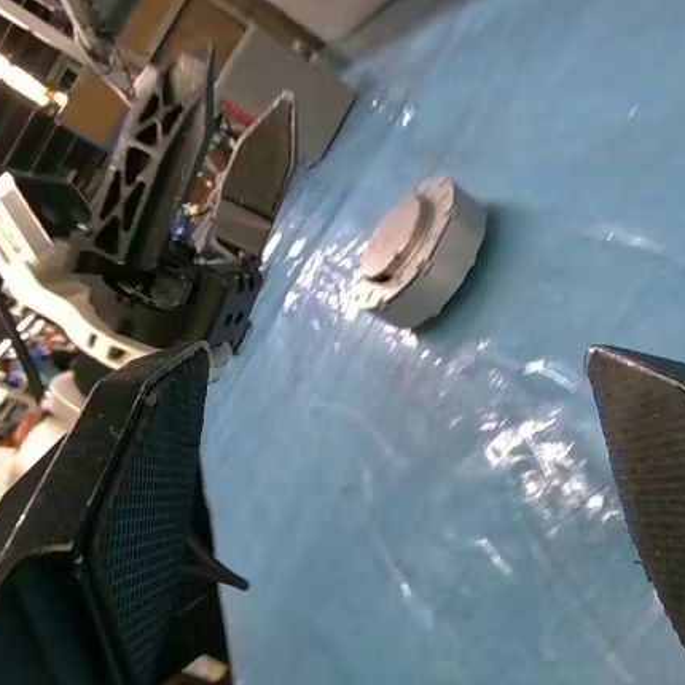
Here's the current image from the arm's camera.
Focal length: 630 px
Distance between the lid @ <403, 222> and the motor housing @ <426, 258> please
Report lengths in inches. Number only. 1.6
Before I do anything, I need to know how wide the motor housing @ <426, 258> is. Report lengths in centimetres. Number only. 8.7
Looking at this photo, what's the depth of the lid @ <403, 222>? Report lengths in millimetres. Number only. 378
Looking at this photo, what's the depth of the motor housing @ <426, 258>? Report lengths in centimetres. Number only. 34.7
